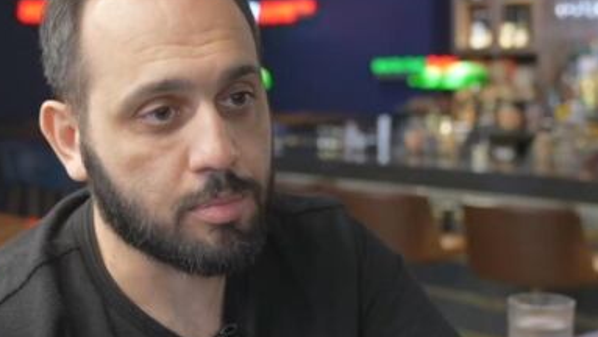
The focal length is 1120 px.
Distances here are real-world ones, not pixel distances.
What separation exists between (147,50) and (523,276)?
307 centimetres

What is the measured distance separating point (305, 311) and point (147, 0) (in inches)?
18.7

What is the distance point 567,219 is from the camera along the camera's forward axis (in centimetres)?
409

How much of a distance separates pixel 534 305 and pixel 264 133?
28.8 inches

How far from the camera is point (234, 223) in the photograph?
1.37m

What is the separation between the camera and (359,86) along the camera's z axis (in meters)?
11.0

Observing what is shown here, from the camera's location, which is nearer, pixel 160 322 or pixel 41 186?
pixel 160 322

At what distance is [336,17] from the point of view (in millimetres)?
11120

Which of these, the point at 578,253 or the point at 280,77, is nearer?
the point at 578,253

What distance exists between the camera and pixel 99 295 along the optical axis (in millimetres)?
1388

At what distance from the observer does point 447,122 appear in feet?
21.0

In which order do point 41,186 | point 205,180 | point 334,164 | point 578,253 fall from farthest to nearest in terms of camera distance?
1. point 41,186
2. point 334,164
3. point 578,253
4. point 205,180

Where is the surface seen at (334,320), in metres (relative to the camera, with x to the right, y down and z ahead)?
(0.05, 0.21, 1.54)

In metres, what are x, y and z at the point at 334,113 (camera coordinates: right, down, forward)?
(0.36, -0.56, 11.29)

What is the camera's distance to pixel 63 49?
1425 millimetres

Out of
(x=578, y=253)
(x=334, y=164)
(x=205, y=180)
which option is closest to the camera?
(x=205, y=180)

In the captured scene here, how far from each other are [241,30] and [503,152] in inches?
163

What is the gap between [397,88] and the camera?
419 inches

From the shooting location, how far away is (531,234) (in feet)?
13.6

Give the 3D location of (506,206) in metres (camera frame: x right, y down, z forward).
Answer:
(0.79, 0.15, 4.26)

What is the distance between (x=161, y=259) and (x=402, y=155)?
450 centimetres

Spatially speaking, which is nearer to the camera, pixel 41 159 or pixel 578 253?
pixel 578 253

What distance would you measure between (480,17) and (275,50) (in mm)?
2711
